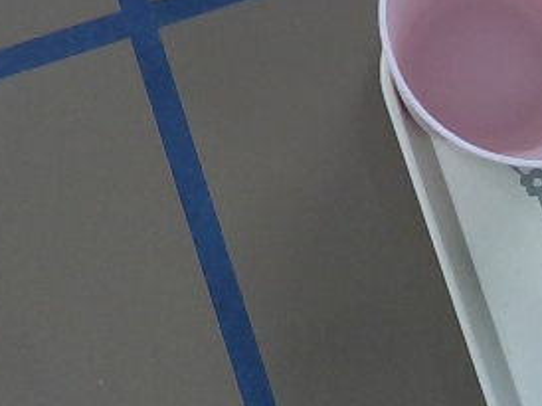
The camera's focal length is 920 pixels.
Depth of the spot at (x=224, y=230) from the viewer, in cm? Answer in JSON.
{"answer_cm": 30.1}

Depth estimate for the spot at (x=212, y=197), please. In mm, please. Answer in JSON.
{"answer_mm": 301}

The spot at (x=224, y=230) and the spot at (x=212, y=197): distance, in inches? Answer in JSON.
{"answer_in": 0.5}

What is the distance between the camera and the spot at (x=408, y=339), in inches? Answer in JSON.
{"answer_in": 11.6}

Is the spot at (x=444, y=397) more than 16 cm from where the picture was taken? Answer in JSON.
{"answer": true}

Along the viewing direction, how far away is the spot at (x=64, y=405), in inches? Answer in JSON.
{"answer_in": 11.9}

